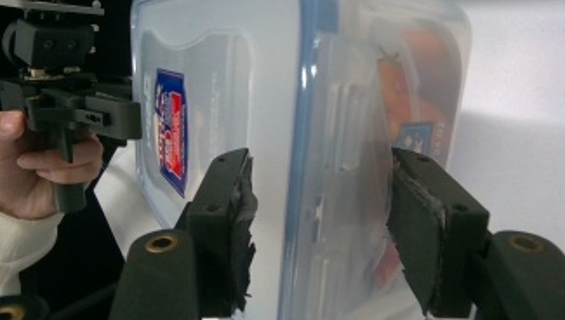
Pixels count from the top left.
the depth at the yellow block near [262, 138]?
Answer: I'd need a view that shows the yellow block, and this one doesn't.
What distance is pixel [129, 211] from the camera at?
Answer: ~38.3 centimeters
